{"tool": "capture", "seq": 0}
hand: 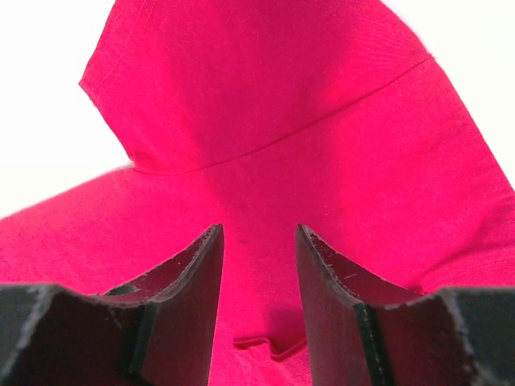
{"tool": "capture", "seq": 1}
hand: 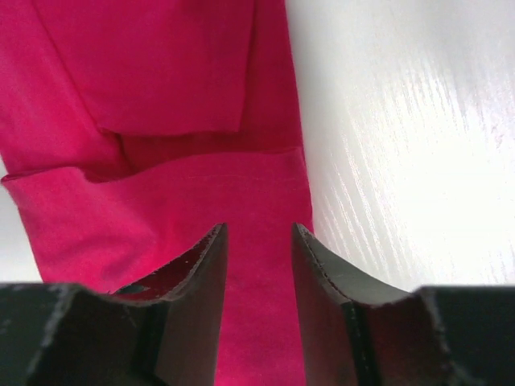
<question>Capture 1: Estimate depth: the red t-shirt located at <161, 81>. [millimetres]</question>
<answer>Maybe 188 millimetres.</answer>
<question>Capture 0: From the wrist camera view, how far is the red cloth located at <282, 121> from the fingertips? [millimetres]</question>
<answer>The gap is 92 millimetres.</answer>
